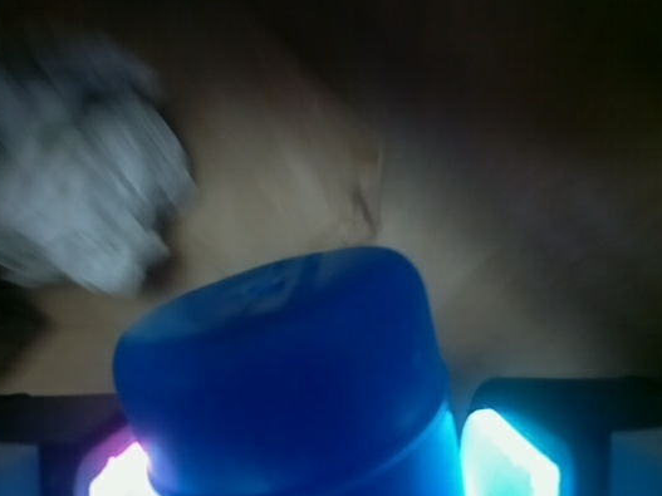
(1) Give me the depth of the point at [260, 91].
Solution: About 4.6 inches.
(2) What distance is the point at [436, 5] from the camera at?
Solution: About 4.6 inches.
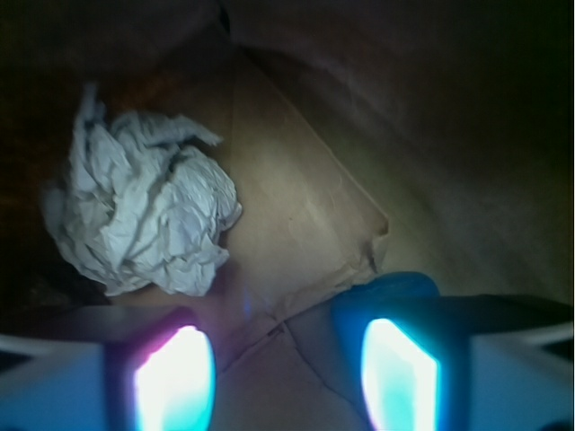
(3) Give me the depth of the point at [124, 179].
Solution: About 3.4 inches.
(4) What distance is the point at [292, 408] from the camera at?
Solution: About 4.5 inches.
